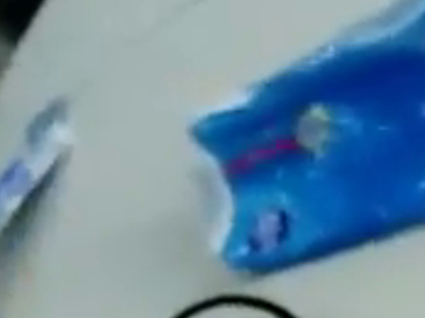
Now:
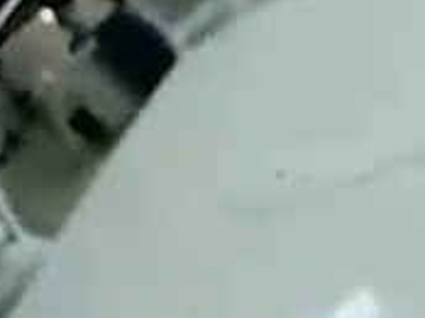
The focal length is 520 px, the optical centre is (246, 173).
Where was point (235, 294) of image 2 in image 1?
[66, 147]
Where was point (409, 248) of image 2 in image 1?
[175, 66]
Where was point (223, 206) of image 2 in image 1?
[65, 91]
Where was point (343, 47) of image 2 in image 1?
out of view
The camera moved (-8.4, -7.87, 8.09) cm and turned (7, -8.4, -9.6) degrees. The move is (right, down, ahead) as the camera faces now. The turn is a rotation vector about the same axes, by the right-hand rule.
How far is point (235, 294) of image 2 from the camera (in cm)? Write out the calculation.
In image 1: (66, 147)
Lens distortion: too large to triangulate
Estimated depth ~ 37.7 cm
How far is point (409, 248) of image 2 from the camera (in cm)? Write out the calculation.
In image 1: (175, 66)
Lens distortion: too large to triangulate
Estimated depth ~ 29.5 cm
